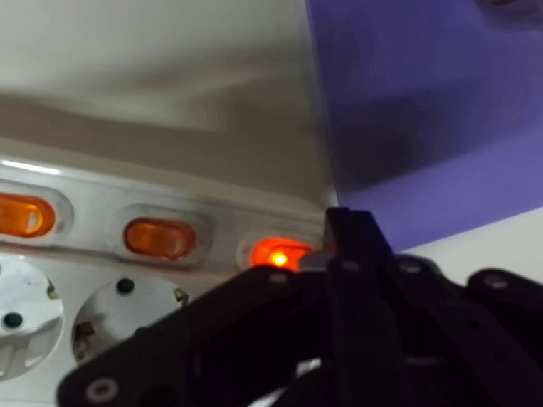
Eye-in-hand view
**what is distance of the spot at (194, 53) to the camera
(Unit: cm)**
18.0 cm

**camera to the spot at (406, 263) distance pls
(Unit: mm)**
131 mm

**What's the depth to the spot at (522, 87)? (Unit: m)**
0.223 m

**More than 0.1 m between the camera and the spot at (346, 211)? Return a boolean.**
true

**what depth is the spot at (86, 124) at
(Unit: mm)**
175 mm

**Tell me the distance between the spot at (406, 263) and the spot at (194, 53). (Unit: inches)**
4.1 in

